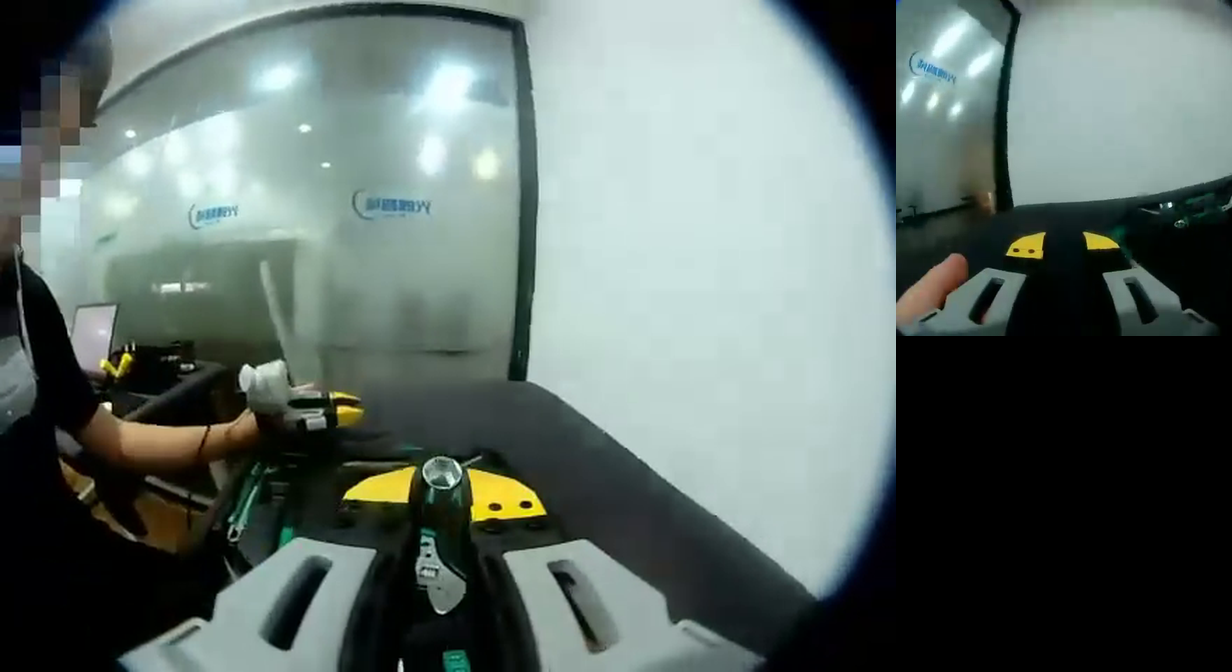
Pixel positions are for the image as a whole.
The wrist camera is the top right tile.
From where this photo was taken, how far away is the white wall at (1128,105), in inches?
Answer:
21.8in from the camera.
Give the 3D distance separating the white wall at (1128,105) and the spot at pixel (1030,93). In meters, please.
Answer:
Roughly 0.477m in a straight line.
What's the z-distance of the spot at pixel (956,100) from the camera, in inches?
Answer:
I'd estimate 16.5in.
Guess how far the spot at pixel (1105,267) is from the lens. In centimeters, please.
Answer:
Looks like 6.3cm.
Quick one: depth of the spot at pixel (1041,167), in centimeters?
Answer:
Close to 64.8cm.
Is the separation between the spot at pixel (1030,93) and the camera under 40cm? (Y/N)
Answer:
N
